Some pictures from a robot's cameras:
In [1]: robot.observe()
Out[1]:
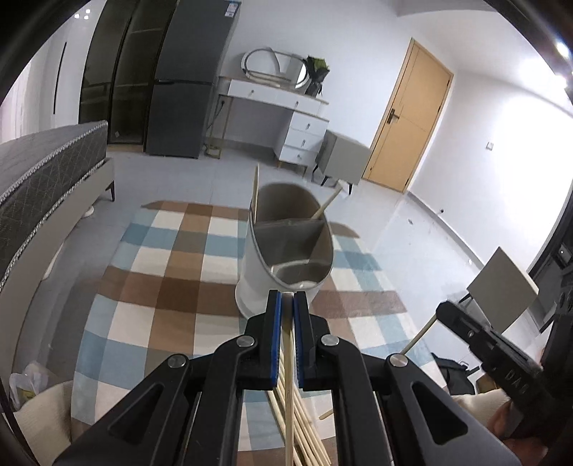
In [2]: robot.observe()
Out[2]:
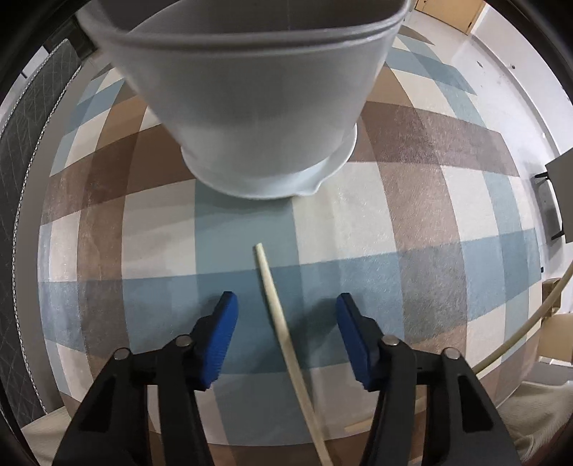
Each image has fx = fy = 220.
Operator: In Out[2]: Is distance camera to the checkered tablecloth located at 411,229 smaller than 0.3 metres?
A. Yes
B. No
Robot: A.
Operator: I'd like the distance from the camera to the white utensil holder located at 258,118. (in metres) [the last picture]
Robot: 0.06 metres
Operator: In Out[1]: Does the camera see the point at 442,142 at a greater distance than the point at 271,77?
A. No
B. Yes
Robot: B.
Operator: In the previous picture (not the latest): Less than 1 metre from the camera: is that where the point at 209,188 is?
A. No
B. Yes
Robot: A.
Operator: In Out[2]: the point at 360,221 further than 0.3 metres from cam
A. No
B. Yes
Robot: A.
